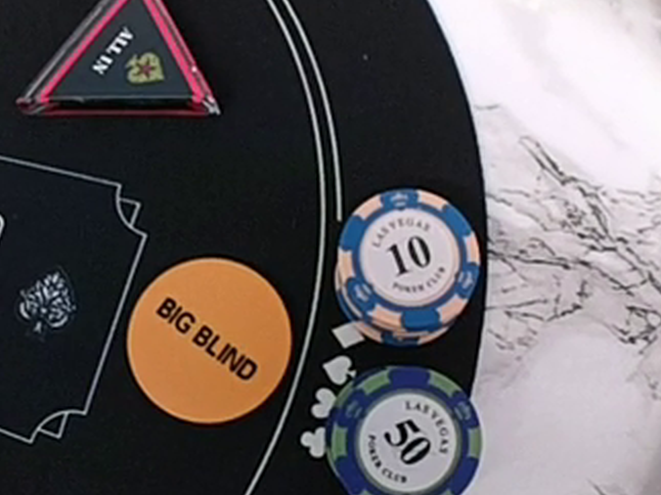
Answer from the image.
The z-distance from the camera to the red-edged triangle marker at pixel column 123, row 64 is 229 mm.
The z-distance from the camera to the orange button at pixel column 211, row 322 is 208 mm.
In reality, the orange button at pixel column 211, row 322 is 48 mm wide.
